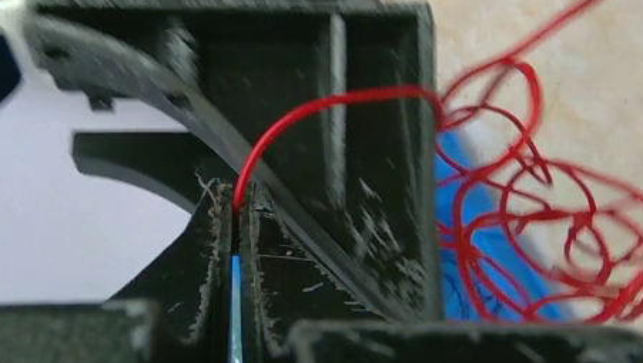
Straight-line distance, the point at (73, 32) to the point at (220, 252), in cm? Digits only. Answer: 6.9
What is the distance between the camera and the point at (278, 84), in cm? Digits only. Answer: 15.8
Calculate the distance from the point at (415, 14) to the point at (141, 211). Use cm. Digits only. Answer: 77.2
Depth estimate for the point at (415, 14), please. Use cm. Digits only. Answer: 15.6
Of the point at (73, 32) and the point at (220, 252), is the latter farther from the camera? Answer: no
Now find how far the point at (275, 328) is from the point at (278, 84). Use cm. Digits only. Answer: 9.6
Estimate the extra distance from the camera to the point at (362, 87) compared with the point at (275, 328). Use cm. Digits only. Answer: 9.2
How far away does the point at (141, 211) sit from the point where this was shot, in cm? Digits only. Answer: 86.9
